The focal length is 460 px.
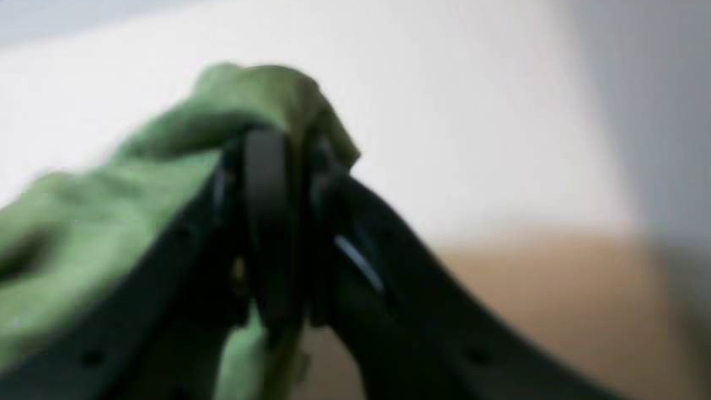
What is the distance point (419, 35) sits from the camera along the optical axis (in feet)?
0.916

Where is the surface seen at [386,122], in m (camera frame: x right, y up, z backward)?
(0.016, 0.042, -0.256)

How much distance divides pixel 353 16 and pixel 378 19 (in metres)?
0.017

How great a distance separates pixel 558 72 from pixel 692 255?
105mm

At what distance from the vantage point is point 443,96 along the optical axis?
0.257 m

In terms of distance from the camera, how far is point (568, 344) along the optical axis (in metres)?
0.195

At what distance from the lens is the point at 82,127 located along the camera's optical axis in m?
0.289

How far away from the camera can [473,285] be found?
0.210 m

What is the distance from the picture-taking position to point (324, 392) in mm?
196

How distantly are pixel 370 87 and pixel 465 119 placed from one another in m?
0.056

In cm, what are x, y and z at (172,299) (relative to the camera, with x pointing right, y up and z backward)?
(-2.8, -1.5, -6.7)

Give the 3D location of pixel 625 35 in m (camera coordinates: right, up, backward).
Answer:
(0.137, 0.084, -0.258)

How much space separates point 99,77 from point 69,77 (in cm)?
2.8

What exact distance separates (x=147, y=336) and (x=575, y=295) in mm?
187

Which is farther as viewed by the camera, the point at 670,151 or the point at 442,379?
the point at 670,151

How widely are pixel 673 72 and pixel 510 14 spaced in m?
0.084

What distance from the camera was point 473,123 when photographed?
24.8cm

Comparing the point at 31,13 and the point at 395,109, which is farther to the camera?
the point at 31,13

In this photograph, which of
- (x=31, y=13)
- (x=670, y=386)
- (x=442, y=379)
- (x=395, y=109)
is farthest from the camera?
(x=31, y=13)

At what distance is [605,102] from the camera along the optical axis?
9.52 inches

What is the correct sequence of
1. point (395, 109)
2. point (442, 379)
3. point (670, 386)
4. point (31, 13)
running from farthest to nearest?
point (31, 13) → point (395, 109) → point (670, 386) → point (442, 379)

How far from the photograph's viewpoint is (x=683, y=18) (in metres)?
0.257

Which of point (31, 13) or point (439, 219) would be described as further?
point (31, 13)
